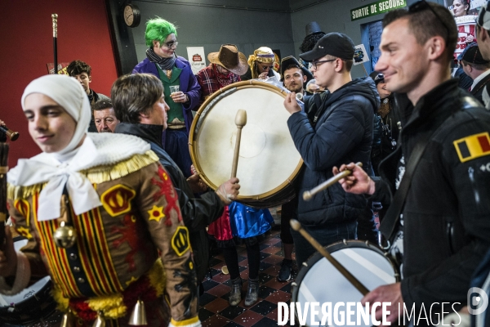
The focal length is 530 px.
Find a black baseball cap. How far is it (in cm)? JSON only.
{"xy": [331, 47], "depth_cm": 238.2}
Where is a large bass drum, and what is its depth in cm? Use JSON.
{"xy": [256, 142], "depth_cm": 250.2}
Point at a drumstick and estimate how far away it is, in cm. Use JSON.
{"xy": [329, 257], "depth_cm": 175.8}
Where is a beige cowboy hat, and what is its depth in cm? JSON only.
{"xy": [229, 59], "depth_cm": 399.2}
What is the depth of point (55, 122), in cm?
167.1
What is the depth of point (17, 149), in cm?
481.9
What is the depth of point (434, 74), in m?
1.669
